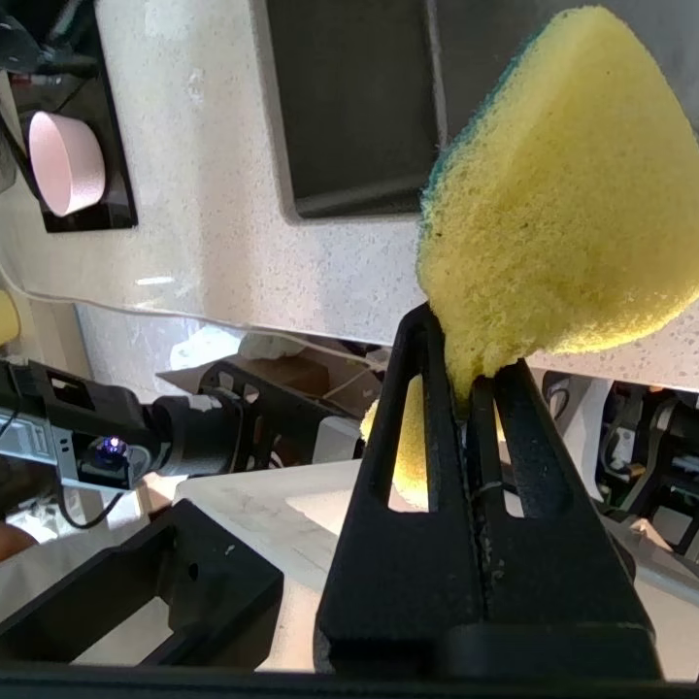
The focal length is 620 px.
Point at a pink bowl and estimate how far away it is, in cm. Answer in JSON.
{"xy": [64, 149], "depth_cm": 75.6}
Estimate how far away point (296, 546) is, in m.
0.326
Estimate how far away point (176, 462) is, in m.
0.646
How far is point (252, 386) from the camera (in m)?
0.726
